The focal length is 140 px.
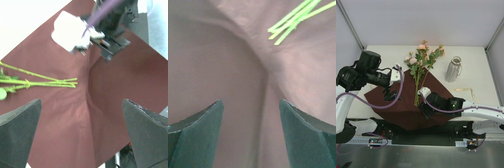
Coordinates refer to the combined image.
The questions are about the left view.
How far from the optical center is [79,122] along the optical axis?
1.586 ft

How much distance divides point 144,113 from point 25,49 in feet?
1.722

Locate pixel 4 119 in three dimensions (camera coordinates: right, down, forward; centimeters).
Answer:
(-5.2, 2.3, 8.8)

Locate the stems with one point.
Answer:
(40, 83)

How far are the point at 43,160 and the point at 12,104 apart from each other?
23.2 cm

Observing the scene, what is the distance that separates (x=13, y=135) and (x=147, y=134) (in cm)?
9.0

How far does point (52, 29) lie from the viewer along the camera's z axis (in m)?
0.524

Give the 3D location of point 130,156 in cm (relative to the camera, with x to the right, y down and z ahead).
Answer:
(12.7, 19.7, 36.5)

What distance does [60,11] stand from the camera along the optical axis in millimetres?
530

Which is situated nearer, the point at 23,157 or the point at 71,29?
the point at 23,157

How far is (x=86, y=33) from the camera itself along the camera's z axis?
20.0cm

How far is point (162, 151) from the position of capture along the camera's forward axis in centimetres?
7.5

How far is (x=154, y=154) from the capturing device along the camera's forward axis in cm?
8.3

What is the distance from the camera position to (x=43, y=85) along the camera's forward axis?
50.4cm

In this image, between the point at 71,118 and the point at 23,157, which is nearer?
the point at 23,157

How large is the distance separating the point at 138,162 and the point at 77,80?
40.5 cm

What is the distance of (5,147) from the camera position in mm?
80

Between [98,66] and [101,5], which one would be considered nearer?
[101,5]
